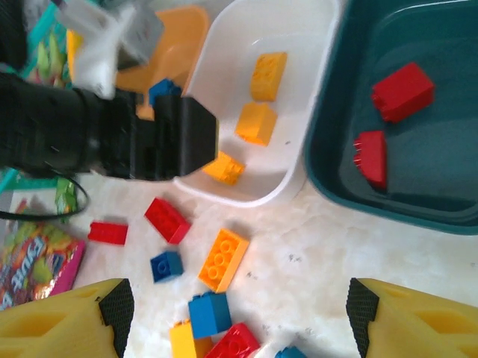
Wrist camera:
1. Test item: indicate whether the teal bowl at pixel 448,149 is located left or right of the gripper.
right
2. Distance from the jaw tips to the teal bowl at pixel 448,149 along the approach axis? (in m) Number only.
0.177
